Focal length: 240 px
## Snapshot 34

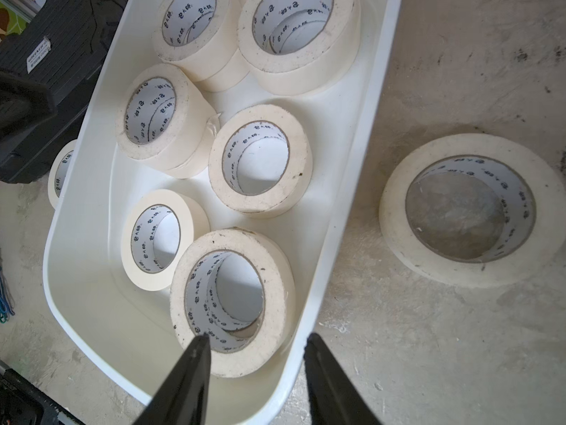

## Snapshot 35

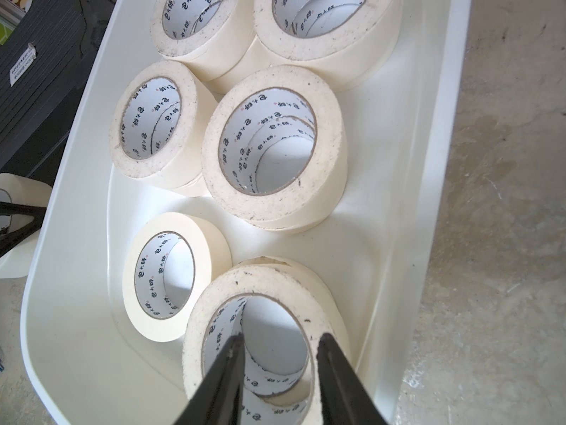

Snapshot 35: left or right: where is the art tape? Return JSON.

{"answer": "left"}

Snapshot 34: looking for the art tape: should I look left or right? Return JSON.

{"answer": "left"}

